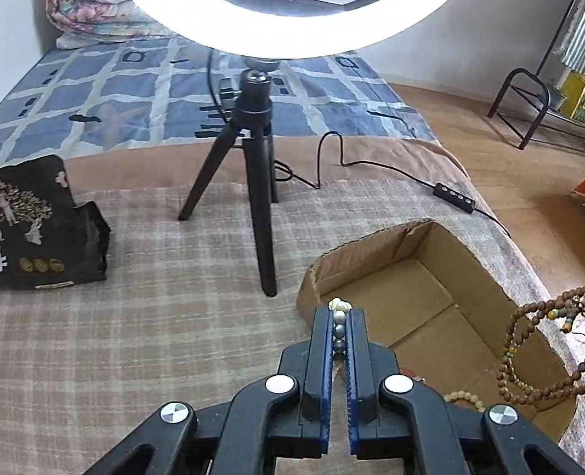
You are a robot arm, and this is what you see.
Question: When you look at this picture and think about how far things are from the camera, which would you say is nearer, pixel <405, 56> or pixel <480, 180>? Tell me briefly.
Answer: That would be pixel <480, 180>.

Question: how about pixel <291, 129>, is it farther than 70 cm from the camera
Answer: nope

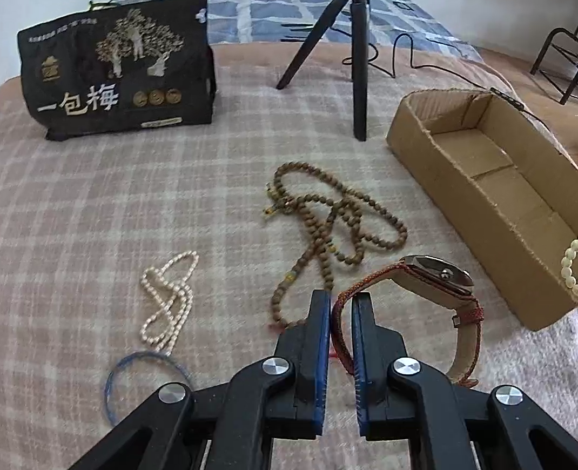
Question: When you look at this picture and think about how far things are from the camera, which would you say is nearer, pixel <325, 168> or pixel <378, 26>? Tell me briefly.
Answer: That would be pixel <325, 168>.

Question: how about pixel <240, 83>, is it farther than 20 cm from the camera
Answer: yep

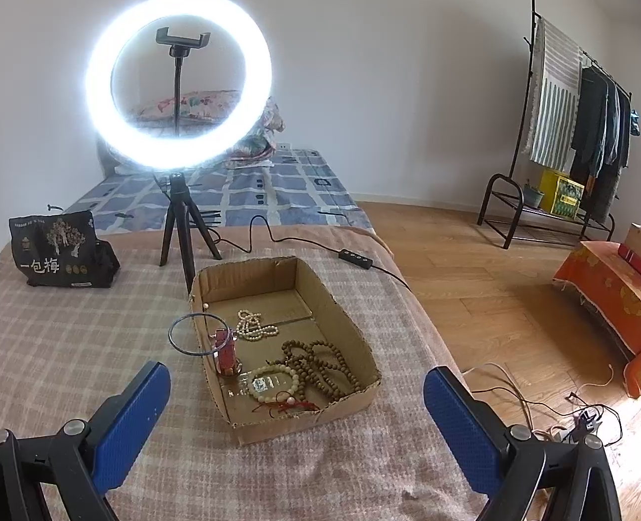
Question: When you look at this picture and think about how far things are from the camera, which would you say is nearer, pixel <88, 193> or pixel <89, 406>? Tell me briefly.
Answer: That would be pixel <89, 406>.

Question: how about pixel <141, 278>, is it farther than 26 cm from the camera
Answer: yep

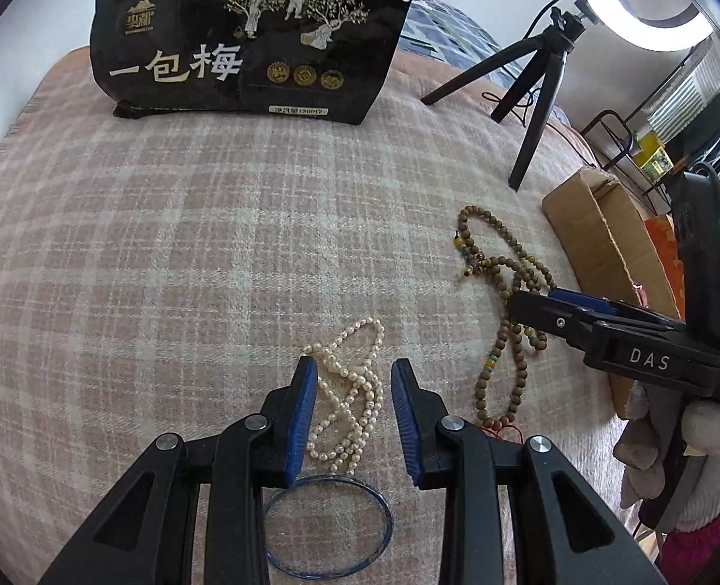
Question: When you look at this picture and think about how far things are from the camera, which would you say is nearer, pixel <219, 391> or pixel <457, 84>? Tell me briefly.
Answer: That would be pixel <219, 391>.

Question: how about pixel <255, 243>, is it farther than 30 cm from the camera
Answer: nope

